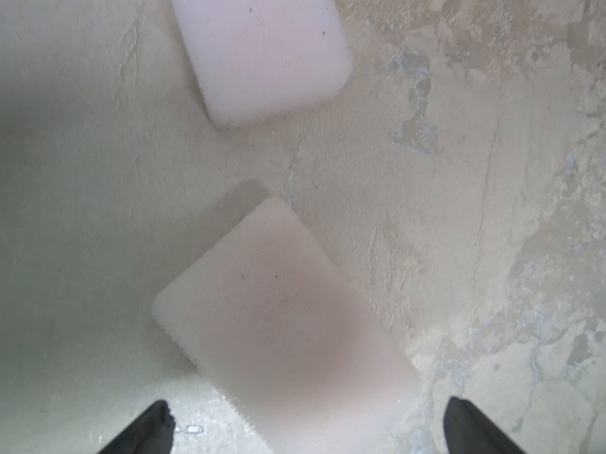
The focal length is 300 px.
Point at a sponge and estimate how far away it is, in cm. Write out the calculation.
Location: (266, 46)
Edge pixels: (190, 59), (337, 13)
Size in pixels = √((337 - 190)² + (59 - 13)²) = 154 px
Physical size ≈ 6.6 cm
Depth = focal length · physical size / size in pixels = 300 · 6.6 / 154 = 12.9 cm
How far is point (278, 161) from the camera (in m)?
0.153
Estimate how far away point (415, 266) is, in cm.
17.1
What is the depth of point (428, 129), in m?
0.173
